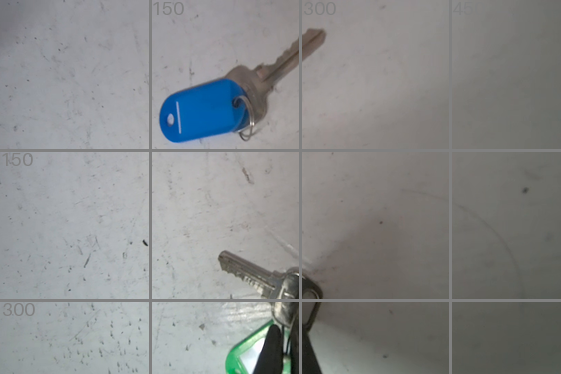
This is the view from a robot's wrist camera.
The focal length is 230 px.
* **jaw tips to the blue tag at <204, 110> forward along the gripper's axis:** 5.0 cm
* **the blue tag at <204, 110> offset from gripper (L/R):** 3.8 cm to the left
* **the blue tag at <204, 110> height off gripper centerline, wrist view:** 7.6 cm up
